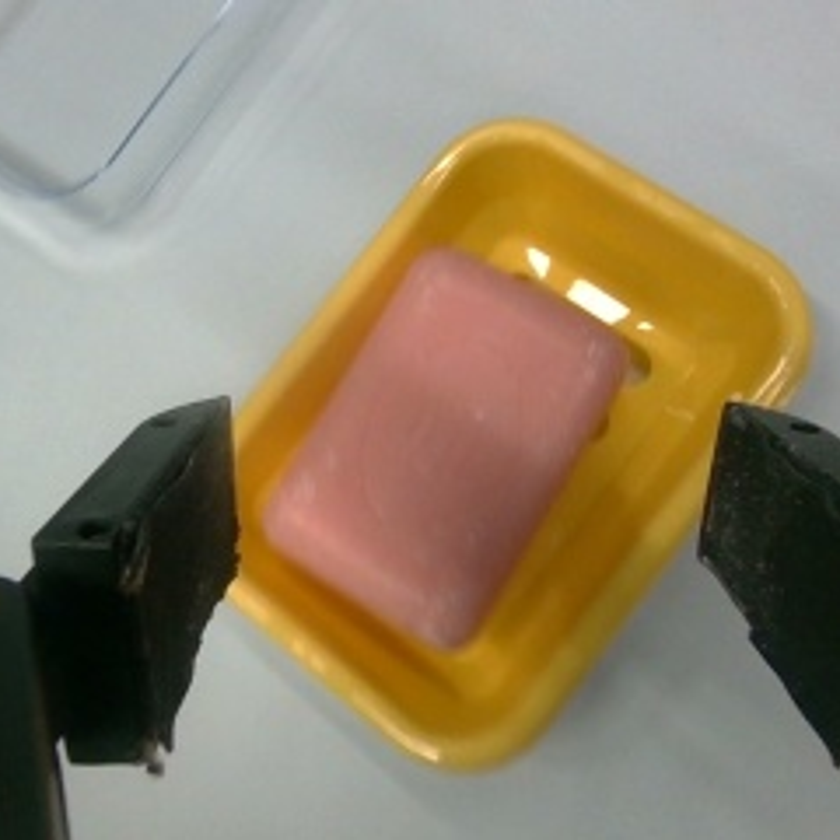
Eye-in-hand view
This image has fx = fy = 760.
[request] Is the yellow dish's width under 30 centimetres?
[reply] yes
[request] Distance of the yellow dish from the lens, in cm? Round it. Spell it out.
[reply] eighteen centimetres
